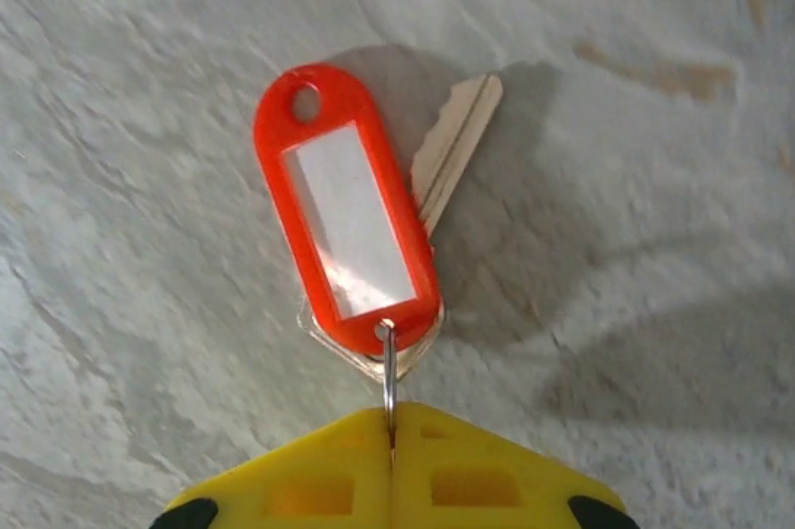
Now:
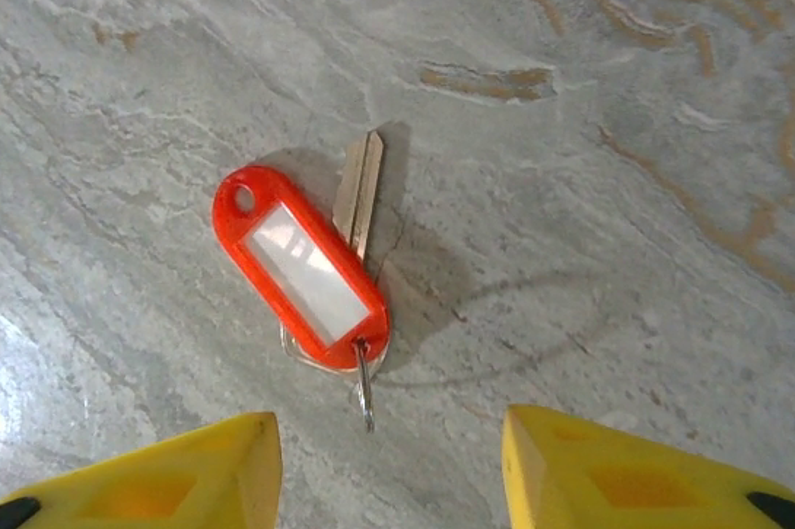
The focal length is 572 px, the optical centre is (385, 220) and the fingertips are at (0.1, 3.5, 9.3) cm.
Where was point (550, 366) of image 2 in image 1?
[655, 413]
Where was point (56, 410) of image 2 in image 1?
out of view
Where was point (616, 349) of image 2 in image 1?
[736, 402]
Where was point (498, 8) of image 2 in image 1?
out of view
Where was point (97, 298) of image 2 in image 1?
[77, 260]
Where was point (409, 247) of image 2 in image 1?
[514, 253]
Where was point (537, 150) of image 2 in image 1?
[698, 162]
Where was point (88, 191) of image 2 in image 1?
[90, 121]
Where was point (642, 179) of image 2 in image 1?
out of view
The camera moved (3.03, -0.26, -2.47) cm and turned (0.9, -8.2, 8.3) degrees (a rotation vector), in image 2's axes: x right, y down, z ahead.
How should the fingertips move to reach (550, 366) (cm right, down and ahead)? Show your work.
In image 1: (655, 413)
Lens distortion: small
Corrected for the turn = (655, 413) rotated by (-0.9, 8.2, -8.3) degrees = (794, 389)
Parallax in x = 794 - 550 = 244 px
Pixels from centre = 794 - 385 = 409 px
Depth = (focal length * move right - pixels from centre * move ahead) / parallax = (572 * 3.03 - 409 * (-2.47)) / 244 = (1733.16 - (-1010.23)) / 244 = 2743.39 / 244 = 11.2 cm
Right of the camera = (x - centre x) * depth / focal length = (550 - 385) * 11.2 / 572 = 3.2 cm
Down from the camera = (y - centre y) * depth / focal length = (366 - 220) * 11.2 / 572 = 2.9 cm
From the fingertips = (right, down, depth) - fingertips = (3.2, 2.9, 11.2) - (0.1, 3.5, 9.3) = (3.1, -0.6, 1.9) cm
Would the fingertips close on that exact spot? no
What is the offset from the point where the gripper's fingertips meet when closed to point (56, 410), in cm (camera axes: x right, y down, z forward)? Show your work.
In image 1: out of view, so can't triangulate
Depth by eye ~ 15.2 cm
Right of the camera ~ -8.9 cm
Down from the camera ~ 5.1 cm
From the fingertips = (right, down, depth) - fingertips = (-8.9, 5.1, 15.2) - (0.1, 3.5, 9.3) = (-9.0, 1.6, 5.9) cm
Would the fingertips close on that exact spot? no
